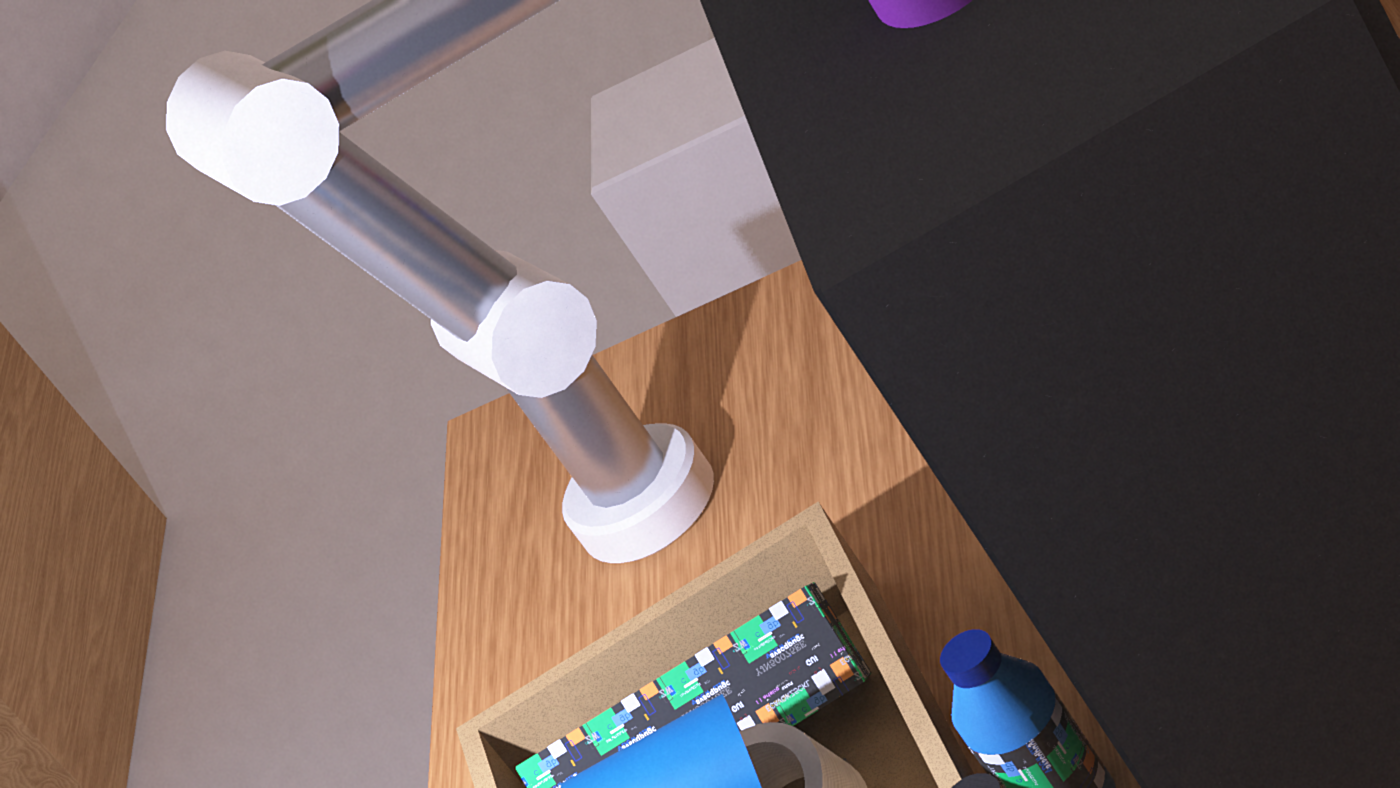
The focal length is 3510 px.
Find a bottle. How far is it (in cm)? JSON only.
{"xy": [1016, 719], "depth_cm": 185.4}
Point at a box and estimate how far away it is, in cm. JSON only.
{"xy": [740, 667], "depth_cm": 202.2}
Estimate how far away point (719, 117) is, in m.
3.331
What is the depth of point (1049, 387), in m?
1.605
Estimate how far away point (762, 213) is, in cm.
337.5
